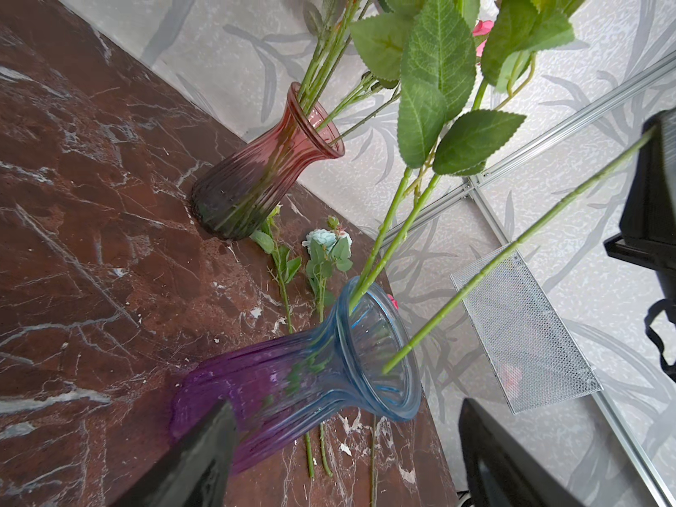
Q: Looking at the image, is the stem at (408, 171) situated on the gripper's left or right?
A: right
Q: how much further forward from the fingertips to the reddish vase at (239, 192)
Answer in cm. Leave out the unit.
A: 32.0
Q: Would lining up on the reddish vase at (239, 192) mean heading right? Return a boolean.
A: false
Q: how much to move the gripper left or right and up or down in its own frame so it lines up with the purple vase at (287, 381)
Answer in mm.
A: left 44; down 96
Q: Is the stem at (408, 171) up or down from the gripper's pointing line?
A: up
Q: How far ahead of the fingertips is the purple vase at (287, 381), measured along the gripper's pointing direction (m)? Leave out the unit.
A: 0.096
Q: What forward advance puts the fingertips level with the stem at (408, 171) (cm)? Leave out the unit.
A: 12.5
